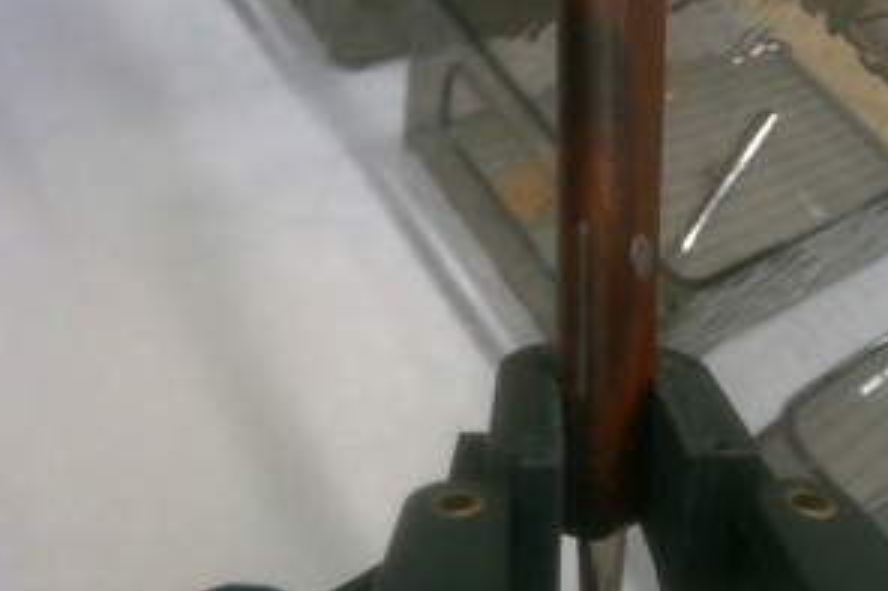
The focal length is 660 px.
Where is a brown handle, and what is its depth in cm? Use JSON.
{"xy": [607, 31], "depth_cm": 7.9}
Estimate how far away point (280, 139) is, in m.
0.264
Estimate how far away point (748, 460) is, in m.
0.072
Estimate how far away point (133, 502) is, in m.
0.184
